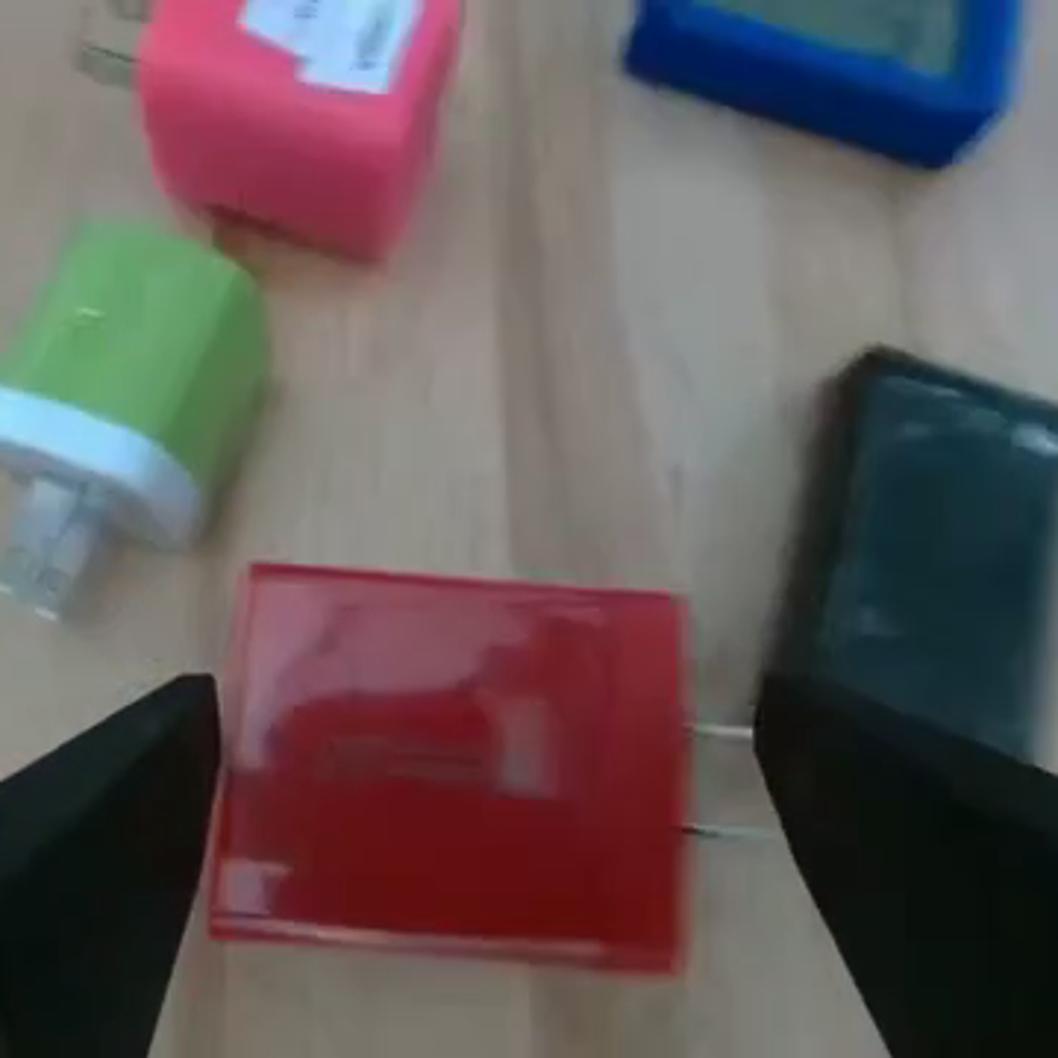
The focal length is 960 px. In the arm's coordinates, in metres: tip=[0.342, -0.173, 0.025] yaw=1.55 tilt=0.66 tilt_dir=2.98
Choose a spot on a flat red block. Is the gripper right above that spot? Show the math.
Flat red block: at (454, 768)
Going straight down, the gripper lands at: (471, 713)
Error right in the image ≈ -0.002 m
Error up in the image ≈ -0.007 m
Image right, in the arm's axes = (cos(yaw), sin(yaw)) = (cos(1.55), sin(1.55)) = (0.021, 1.000)
Image up, in the arm's axes = (-sin(yaw), cos(yaw)) = (-1.000, 0.021)
Move = error right × image right + error up × image up = -0.002 × (0.021, 1.000) + (-0.007) × (-1.000, 0.021) = (0.007, -0.002) m
Target = tip + move = (0.342, -0.173) + (0.007, -0.002) = (0.349, -0.175) m
Length of the move = √(0.007² + (-0.002)²) = 0.007 m
Lined up (within 0.02 m)? 0.007 < 0.02, so yes
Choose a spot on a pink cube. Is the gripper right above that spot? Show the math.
Pink cube: at (301, 107)
Going straight down, the gripper lands at: (471, 713)
Error right in the image ≈ -0.024 m
Error up in the image ≈ 0.081 m
Image right, in the arm's axes = (cos(yaw), sin(yaw)) = (cos(1.55), sin(1.55)) = (0.021, 1.000)
Image up, in the arm's axes = (-sin(yaw), cos(yaw)) = (-1.000, 0.021)
Move = error right × image right + error up × image up = -0.024 × (0.021, 1.000) + 0.081 × (-1.000, 0.021) = (-0.082, -0.022) m
Target = tip + move = (0.342, -0.173) + (-0.082, -0.022) = (0.260, -0.195) m
Length of the move = √((-0.082)² + (-0.022)²) = 0.085 m
Lined up (within 0.02 m)? 0.085 ≥ 0.02, so no
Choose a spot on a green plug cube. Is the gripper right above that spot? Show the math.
Green plug cube: at (119, 374)
Going straight down, the gripper lands at: (471, 713)
Error right in the image ≈ -0.046 m
Error up in the image ≈ 0.043 m
Image right, in the arm's axes = (cos(yaw), sin(yaw)) = (cos(1.55), sin(1.55)) = (0.021, 1.000)
Image up, in the arm's axes = (-sin(yaw), cos(yaw)) = (-1.000, 0.021)
Move = error right × image right + error up × image up = -0.046 × (0.021, 1.000) + 0.043 × (-1.000, 0.021) = (-0.044, -0.045) m
Target = tip + move = (0.342, -0.173) + (-0.044, -0.045) = (0.298, -0.218) m
Length of the move = √((-0.044)² + (-0.045)²) = 0.063 m
Lined up (within 0.02 m)? 0.063 ≥ 0.02, so no
